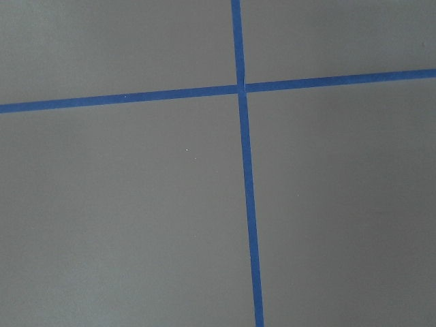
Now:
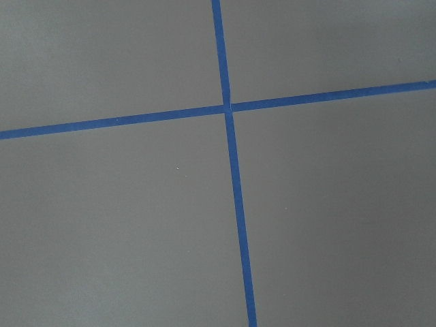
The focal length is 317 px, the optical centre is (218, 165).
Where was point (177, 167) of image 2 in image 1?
[186, 149]
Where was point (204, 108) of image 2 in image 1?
[216, 88]
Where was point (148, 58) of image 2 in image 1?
[160, 32]
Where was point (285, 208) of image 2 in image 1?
[297, 194]
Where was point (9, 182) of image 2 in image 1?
[10, 157]
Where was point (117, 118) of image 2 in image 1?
[125, 95]
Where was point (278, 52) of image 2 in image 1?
[297, 30]
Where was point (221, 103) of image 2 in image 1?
[235, 83]
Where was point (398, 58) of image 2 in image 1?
[422, 42]
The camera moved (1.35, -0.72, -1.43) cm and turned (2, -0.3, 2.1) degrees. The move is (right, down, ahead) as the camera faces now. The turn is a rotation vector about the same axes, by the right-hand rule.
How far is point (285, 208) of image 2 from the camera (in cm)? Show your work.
Match in image 1: (297, 194)
Lens distortion: small
Corrected for the turn = (297, 194) rotated by (-2, 0.3, -2.1) degrees = (300, 202)
Parallax in x = 300 - 285 = 15 px
Pixels from centre = 300 - 218 = 82 px
Depth = (focal length · move right - pixels from centre · move ahead) / parallax = (317 · 1.35 - 82 · (-1.43)) / 15 = (427.95 - (-117.26)) / 15 = 545.21 / 15 = 36.3 cm
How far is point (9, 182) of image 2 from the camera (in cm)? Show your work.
Match in image 1: (10, 157)
Lens distortion: small
Corrected for the turn = (10, 157) rotated by (-2, 0.3, -2.1) degrees = (12, 176)
Parallax in y = 176 - 182 = -6 px, too small to triangulate
Depth by eye ≈ 37.8 cm
